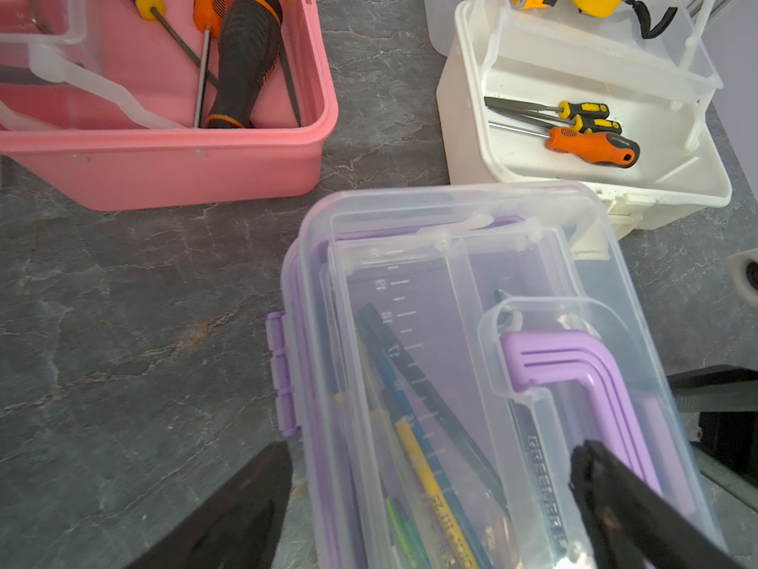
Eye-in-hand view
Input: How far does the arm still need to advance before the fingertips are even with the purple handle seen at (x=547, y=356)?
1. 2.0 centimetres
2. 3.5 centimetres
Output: 2
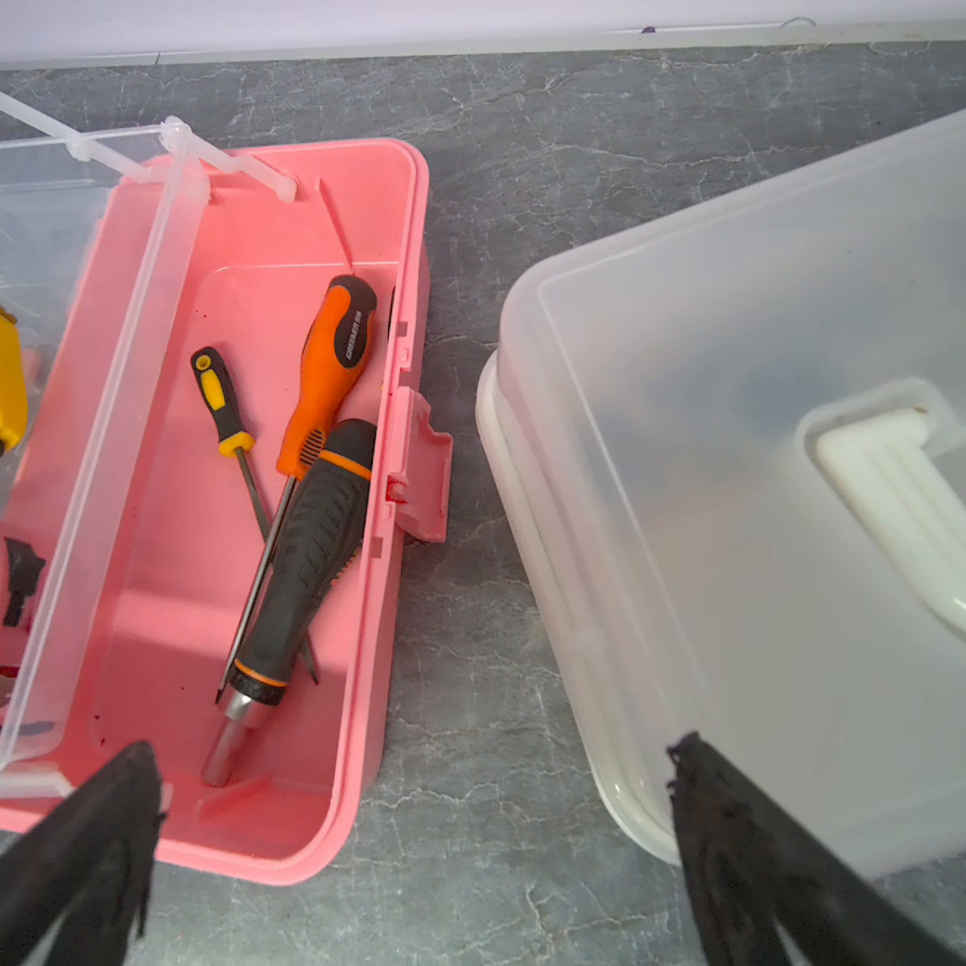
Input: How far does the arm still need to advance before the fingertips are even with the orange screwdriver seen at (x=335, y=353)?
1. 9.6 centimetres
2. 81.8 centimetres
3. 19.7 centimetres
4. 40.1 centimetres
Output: 3
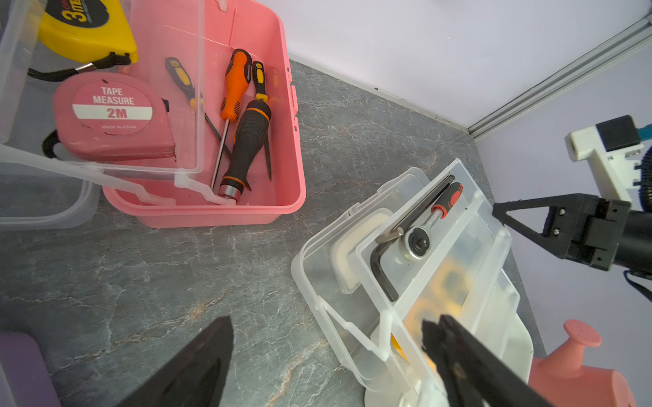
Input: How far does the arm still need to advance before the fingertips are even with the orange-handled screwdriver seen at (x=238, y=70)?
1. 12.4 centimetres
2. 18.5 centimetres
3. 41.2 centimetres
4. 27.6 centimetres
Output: 4
